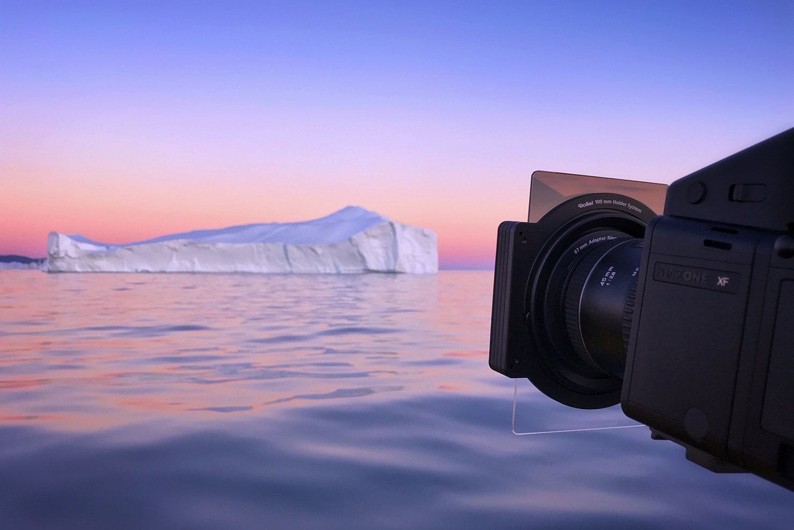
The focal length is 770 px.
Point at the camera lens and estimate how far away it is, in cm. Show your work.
Pixel: (583, 299)
Opposite edges: (568, 404), (598, 194)
Apparent span = √((598 − 568)² + (404 − 194)²) = 212 px
True span ≈ 10.8 cm
Depth = focal length × true span / apparent span = 770 × 10.8 / 212 = 39.2 cm
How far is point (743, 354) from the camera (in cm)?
35.0
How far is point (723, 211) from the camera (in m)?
0.356
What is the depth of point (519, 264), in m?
0.393
